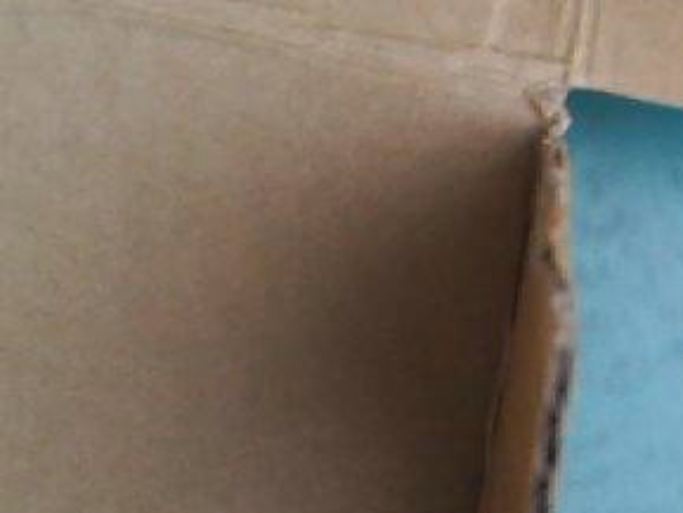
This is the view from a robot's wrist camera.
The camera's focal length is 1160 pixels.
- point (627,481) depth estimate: 0.226 metres
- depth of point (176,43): 0.201 metres
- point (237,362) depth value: 0.206 metres
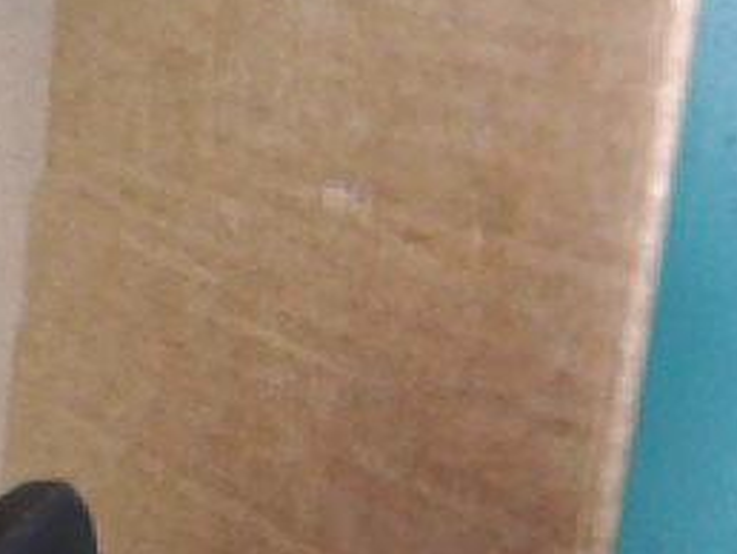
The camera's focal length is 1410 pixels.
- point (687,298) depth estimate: 0.231 metres
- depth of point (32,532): 0.111 metres
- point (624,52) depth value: 0.118 metres
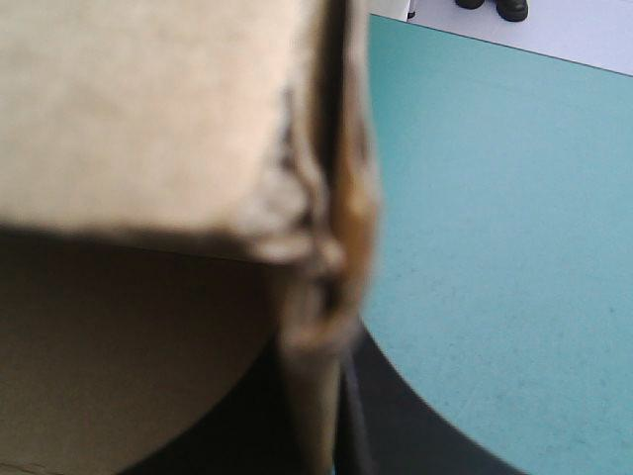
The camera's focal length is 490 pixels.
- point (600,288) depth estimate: 0.282 metres
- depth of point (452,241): 0.300 metres
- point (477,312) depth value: 0.274 metres
